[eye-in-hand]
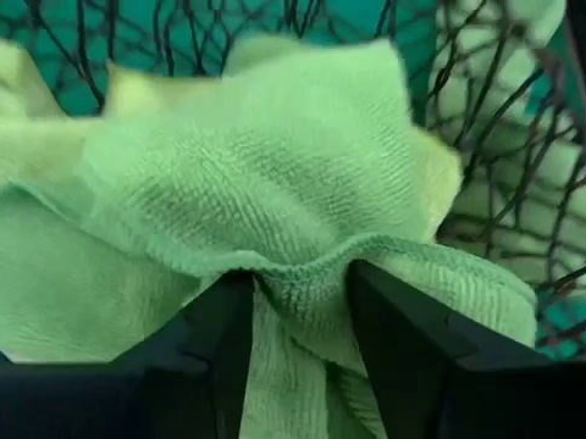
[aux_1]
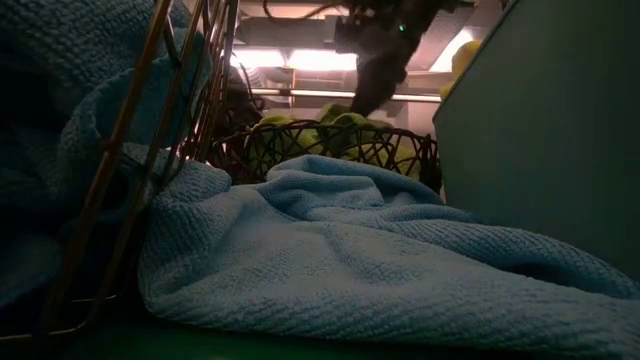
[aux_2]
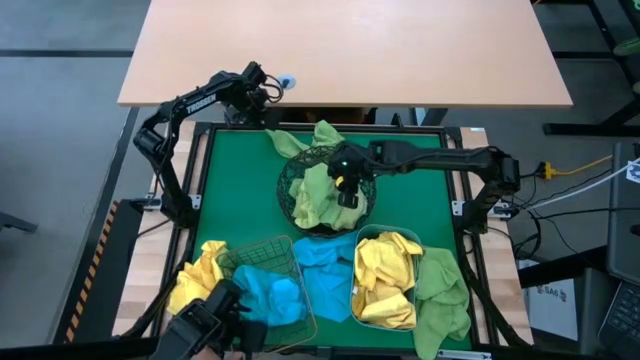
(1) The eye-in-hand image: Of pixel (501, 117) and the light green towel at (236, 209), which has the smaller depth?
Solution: The light green towel at (236, 209)
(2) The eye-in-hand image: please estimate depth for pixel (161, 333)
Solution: 0.065 m
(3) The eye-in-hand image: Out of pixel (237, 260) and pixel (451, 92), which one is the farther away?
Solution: Pixel (451, 92)
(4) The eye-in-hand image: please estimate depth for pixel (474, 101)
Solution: 0.231 m
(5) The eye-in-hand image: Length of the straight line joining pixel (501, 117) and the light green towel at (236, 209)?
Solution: 0.183 m
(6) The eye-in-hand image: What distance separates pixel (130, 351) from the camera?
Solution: 0.060 m
